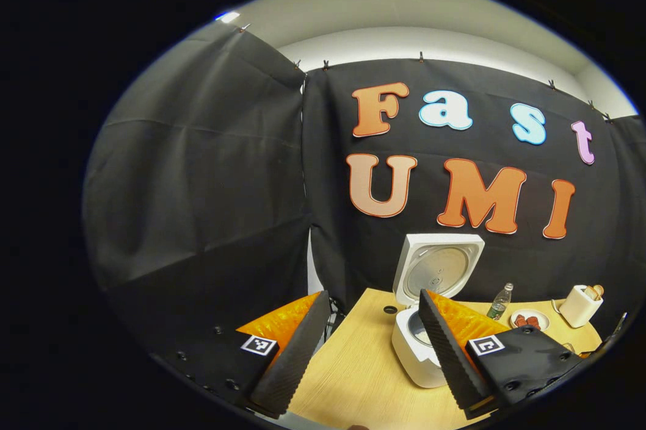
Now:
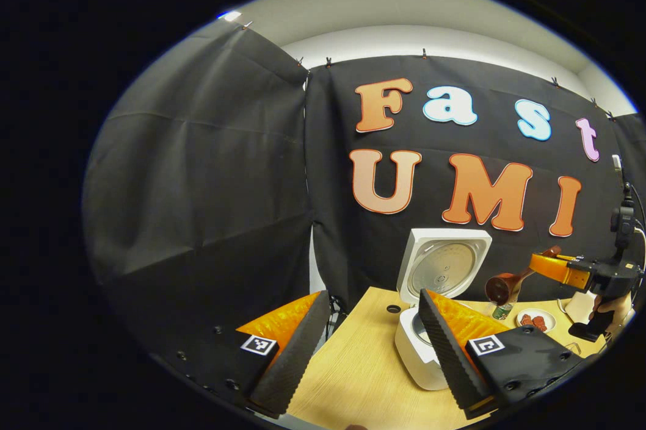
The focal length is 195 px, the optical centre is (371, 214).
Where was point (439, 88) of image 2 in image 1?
[436, 93]
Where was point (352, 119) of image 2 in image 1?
[349, 123]
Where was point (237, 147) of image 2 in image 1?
[236, 153]
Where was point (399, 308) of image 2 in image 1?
[395, 309]
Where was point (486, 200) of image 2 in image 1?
[481, 204]
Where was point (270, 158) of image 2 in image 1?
[269, 163]
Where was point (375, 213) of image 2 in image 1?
[372, 216]
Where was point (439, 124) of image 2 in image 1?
[435, 129]
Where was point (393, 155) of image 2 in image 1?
[389, 159]
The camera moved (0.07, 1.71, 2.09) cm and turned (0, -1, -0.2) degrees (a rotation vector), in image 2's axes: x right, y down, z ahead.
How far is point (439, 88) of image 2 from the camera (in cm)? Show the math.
Match in image 1: (436, 93)
Lens distortion: too large to triangulate
Depth ≈ 67.5 cm
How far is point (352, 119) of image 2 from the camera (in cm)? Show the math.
Match in image 1: (349, 123)
Lens distortion: too large to triangulate
Depth ≈ 84.7 cm
